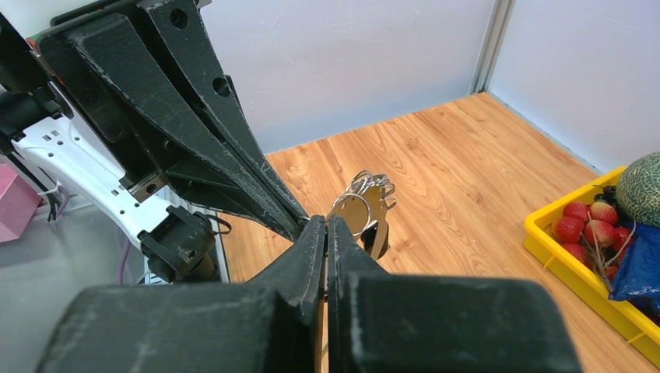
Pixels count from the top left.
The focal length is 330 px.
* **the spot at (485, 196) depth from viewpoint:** 24.4 inches
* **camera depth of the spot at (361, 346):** 1.2 inches
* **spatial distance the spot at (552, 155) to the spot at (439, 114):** 10.0 inches
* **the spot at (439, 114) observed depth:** 31.5 inches
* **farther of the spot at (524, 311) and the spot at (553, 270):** The spot at (553, 270)
